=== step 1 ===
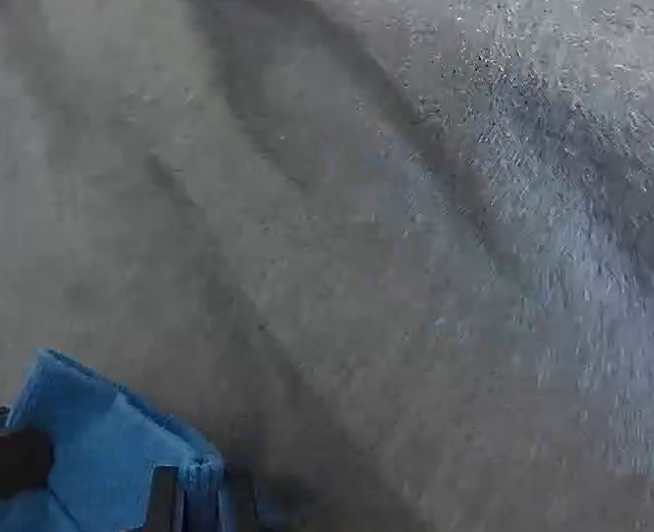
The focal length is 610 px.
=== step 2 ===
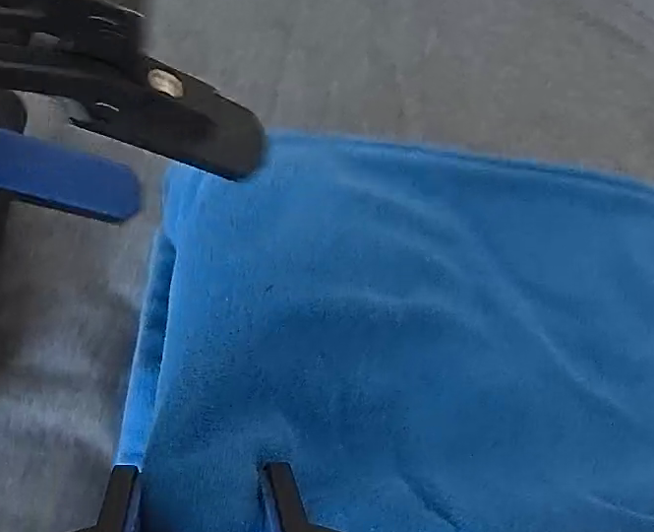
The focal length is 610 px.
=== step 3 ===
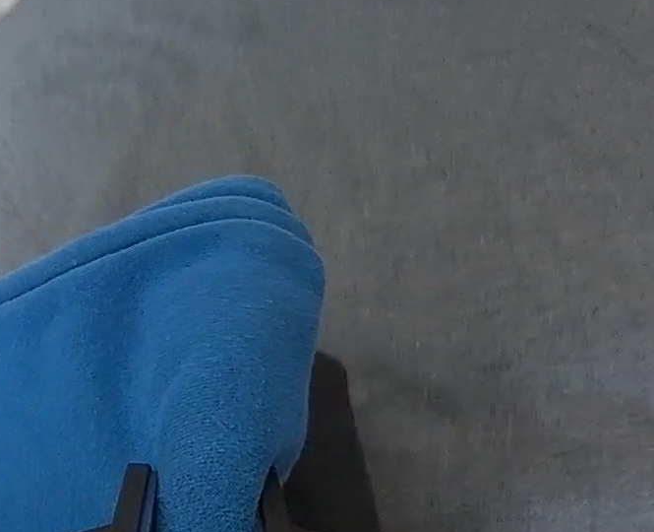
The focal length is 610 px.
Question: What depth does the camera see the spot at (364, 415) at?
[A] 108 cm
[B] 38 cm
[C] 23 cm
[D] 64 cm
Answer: C

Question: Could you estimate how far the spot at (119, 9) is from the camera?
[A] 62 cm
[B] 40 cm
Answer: A

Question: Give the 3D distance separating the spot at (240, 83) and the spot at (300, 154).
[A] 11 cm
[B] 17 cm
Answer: A

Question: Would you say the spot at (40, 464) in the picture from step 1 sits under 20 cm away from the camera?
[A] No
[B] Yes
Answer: B

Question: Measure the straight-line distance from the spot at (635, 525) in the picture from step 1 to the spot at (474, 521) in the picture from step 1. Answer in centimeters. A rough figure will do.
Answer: 3 cm.

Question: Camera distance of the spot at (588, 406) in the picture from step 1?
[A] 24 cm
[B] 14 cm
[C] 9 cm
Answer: C

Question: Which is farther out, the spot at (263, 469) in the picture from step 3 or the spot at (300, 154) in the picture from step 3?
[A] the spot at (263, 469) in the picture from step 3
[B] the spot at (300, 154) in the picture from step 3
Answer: B

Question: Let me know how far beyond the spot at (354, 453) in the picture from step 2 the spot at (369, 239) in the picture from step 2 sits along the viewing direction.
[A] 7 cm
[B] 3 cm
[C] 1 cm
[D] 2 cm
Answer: B

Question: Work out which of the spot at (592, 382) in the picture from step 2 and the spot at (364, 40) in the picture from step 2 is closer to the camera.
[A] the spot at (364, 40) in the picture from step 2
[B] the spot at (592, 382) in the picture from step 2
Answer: B

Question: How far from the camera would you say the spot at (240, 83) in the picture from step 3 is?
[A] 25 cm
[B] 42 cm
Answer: B

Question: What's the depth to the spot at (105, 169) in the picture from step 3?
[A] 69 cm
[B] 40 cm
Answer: B

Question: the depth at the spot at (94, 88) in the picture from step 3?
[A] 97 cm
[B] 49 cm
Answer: B

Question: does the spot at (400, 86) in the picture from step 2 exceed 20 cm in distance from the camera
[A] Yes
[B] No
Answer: A

